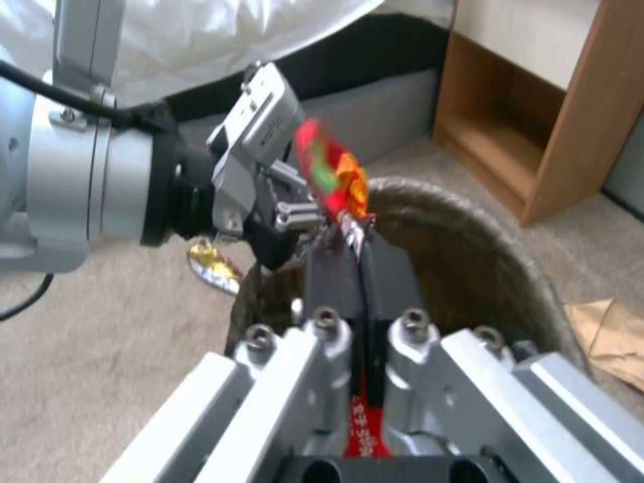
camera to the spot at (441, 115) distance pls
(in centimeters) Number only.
108.3

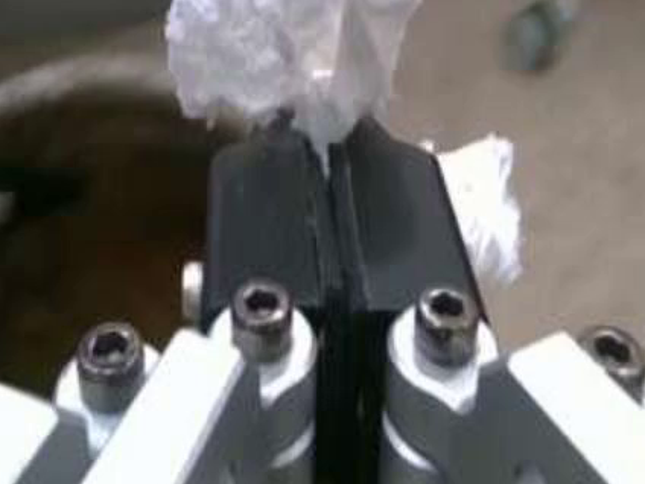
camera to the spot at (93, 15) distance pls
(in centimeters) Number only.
104.7

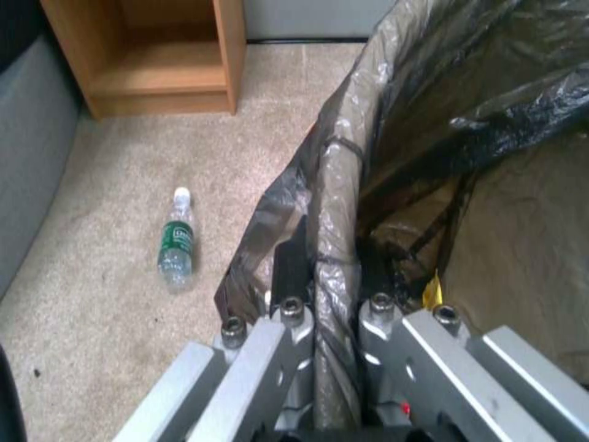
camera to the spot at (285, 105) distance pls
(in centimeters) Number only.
85.0

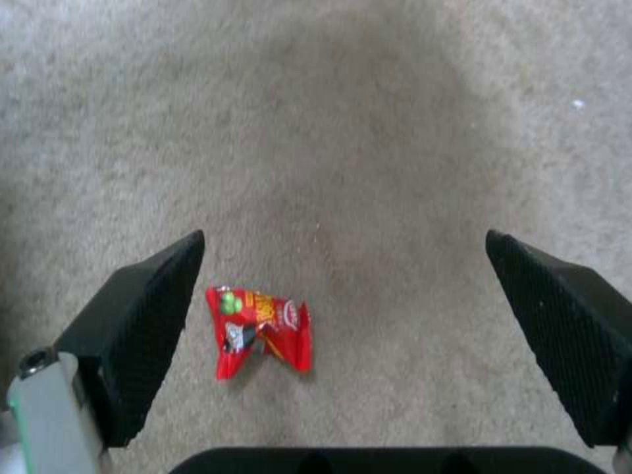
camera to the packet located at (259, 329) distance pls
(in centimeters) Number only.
20.3

